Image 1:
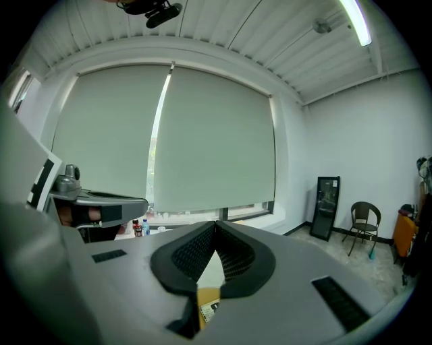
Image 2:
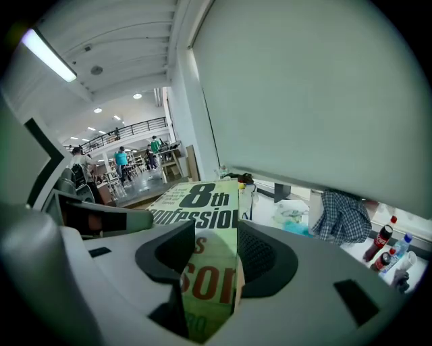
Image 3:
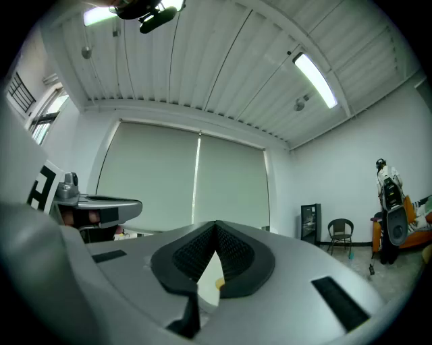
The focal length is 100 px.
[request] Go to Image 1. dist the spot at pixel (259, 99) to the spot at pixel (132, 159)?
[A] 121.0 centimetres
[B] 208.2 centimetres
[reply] [B] 208.2 centimetres
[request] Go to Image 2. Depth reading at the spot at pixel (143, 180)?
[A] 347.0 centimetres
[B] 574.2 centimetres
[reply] [A] 347.0 centimetres
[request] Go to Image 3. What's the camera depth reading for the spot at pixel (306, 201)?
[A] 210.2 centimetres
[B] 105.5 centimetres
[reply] [A] 210.2 centimetres
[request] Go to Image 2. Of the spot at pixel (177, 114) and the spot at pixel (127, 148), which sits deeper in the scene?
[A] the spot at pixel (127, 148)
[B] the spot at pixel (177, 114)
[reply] [A] the spot at pixel (127, 148)
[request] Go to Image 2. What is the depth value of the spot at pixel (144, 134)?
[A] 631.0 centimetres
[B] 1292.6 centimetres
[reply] [A] 631.0 centimetres
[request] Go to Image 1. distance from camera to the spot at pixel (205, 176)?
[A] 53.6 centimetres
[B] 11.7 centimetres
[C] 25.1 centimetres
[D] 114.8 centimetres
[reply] [D] 114.8 centimetres
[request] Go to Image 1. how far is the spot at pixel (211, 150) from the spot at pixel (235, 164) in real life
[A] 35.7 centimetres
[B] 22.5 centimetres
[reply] [A] 35.7 centimetres
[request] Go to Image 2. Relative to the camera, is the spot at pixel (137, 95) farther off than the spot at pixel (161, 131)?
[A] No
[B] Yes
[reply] [A] No
